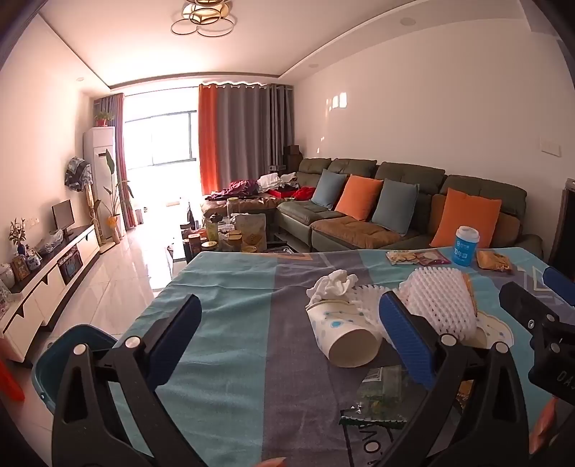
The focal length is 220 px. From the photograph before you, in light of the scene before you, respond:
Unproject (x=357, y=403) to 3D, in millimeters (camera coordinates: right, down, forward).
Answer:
(62, 157, 150)

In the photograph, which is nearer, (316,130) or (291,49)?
(291,49)

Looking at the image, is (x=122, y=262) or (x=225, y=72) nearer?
(x=122, y=262)

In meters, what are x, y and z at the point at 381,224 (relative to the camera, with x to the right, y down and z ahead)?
(0.721, -0.057, 1.644)

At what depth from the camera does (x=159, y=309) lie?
270 mm

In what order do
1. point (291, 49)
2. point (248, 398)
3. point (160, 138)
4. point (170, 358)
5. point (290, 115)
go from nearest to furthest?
point (170, 358) < point (248, 398) < point (291, 49) < point (160, 138) < point (290, 115)

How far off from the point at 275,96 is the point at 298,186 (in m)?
2.020

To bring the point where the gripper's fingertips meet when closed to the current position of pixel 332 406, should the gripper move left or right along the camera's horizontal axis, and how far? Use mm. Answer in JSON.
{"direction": "right", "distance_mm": 38}

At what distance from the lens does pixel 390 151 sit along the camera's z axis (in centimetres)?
202.5

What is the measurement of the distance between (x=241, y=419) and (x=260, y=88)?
436.1 centimetres

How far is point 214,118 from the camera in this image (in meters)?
3.255

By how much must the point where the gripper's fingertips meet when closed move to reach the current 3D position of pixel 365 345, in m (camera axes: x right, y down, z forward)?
(0.069, 0.070, 0.046)

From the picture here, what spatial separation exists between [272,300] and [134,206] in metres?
4.002

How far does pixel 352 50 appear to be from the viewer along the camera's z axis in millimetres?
2002

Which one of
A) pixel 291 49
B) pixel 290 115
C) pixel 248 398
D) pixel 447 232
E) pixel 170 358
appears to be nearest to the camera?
pixel 170 358

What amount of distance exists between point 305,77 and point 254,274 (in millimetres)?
3983

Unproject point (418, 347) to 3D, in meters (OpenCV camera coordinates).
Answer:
(0.049, 0.044, 0.065)

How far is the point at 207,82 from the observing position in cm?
298.5

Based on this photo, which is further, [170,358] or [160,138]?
[160,138]

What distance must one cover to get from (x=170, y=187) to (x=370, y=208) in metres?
3.474

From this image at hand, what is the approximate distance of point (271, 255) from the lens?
1.487ft

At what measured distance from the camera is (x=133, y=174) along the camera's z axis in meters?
3.180

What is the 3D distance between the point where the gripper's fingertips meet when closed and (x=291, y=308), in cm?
18.0

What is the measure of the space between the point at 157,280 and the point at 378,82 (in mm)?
3046

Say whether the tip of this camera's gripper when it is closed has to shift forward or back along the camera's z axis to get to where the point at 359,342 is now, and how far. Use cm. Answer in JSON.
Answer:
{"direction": "forward", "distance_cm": 4.6}

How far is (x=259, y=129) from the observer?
144.65 inches

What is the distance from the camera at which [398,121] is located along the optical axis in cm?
183.4
